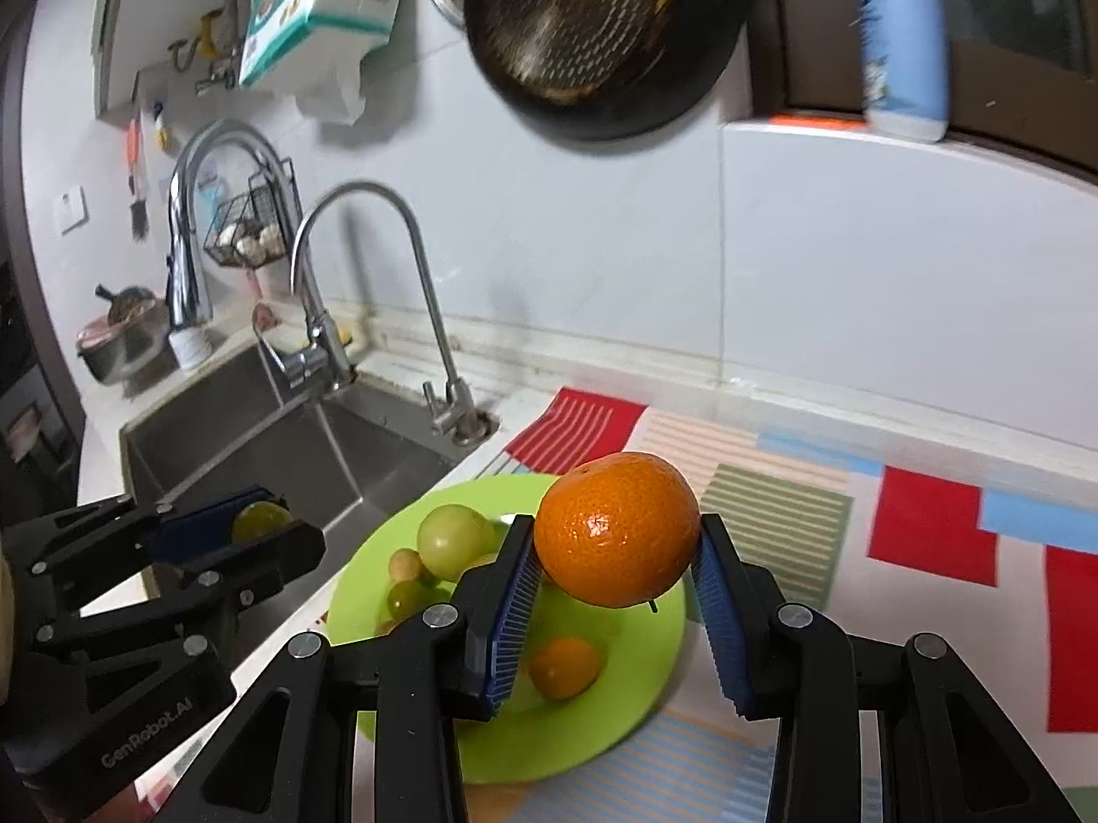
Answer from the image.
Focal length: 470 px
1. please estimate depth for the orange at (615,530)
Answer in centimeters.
~9.9 cm.
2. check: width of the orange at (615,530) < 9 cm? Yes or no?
Yes.
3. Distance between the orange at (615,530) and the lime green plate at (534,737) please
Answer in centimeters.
~16.7 cm.
